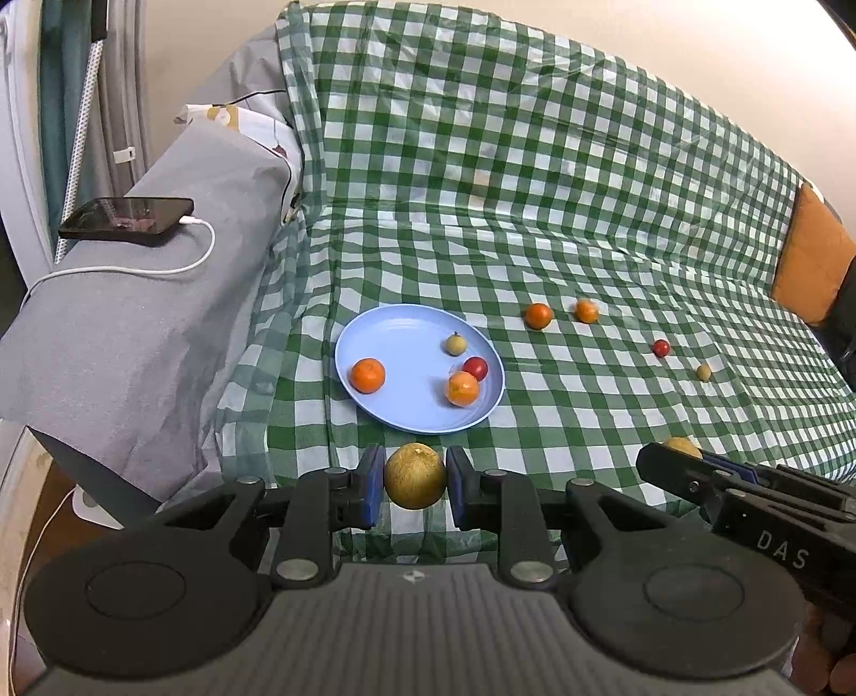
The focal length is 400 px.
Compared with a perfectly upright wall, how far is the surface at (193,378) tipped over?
1 deg.
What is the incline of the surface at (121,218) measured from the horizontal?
2 deg.
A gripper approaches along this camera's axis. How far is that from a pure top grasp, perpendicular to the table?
45 deg.
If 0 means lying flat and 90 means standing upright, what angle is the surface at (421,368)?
0 deg.
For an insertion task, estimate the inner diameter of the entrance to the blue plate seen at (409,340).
18.3 cm.
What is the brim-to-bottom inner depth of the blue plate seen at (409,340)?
1.9 cm.
